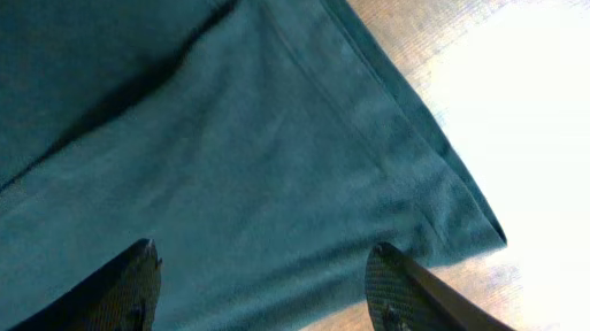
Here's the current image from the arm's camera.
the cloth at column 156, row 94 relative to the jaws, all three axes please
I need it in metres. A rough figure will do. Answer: left 0.05, up 0.00 and forward 0.11
